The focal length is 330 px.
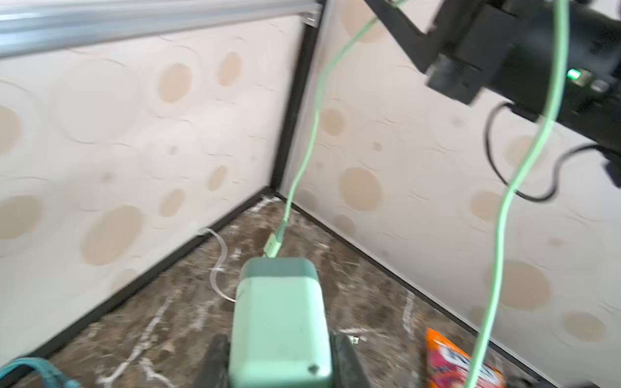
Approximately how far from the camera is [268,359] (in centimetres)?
7.9

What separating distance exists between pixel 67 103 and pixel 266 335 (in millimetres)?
390

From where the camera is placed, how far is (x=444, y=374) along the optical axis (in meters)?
0.57

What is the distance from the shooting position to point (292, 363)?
79mm

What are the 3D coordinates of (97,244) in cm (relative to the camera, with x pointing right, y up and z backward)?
(-33.3, -7.3, -48.6)

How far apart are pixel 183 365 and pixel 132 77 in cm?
39.5

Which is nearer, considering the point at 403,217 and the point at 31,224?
the point at 31,224

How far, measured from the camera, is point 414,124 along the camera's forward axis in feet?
2.12

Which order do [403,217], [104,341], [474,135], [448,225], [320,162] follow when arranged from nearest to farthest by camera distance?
[104,341]
[474,135]
[448,225]
[403,217]
[320,162]

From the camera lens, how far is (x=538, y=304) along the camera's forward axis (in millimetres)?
674

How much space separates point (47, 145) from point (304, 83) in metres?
0.50

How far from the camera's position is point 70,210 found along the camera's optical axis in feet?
1.36

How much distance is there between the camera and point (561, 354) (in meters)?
0.69

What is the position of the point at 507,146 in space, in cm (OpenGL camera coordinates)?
(32.6, 7.7, -58.1)

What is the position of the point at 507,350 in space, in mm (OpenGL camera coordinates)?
(399, -296, -746)

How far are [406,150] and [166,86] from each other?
464 millimetres

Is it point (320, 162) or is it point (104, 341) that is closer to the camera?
point (104, 341)

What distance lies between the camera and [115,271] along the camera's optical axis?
55.1 centimetres

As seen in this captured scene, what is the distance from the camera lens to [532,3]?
159 mm

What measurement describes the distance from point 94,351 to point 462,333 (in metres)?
0.64

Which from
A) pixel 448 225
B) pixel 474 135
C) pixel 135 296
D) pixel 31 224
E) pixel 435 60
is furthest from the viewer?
pixel 448 225

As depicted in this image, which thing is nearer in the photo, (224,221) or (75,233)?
(75,233)

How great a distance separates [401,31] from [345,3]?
1.536 feet
